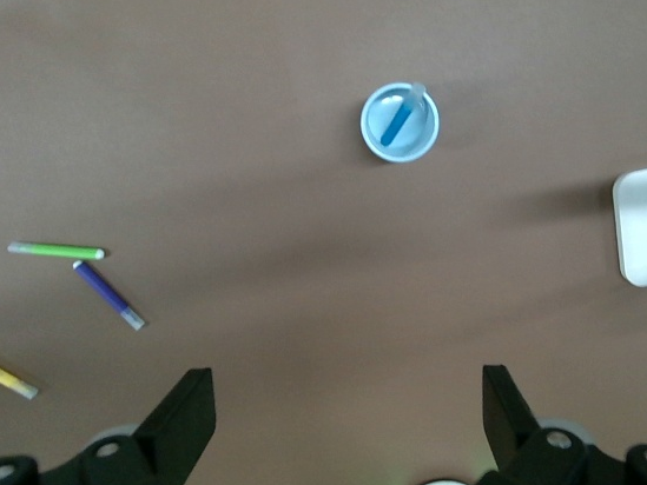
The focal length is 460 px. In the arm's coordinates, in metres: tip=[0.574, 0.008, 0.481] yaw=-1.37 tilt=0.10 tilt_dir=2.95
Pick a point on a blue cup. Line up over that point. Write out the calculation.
Blue cup: at (400, 124)
Spot straight below the gripper: (380, 180)
Offset right in the picture ≈ 0.027 m
Offset up in the picture ≈ 0.078 m
Picture right, in the arm's axes = (cos(yaw), sin(yaw)) = (cos(-1.37), sin(-1.37)) = (0.199, -0.980)
Picture up, in the arm's axes = (-sin(yaw), cos(yaw)) = (0.980, 0.199)
Move = offset right × picture right + offset up × picture up = 0.027 × (0.199, -0.980) + 0.078 × (0.980, 0.199) = (0.082, -0.011) m
Goal = tip + move = (0.574, 0.008) + (0.082, -0.011) = (0.656, -0.003) m
Distance to move = √(0.082² + (-0.011)²) = 0.083 m
Already lined up (within 0.02 m)? 0.083 ≥ 0.02, so no
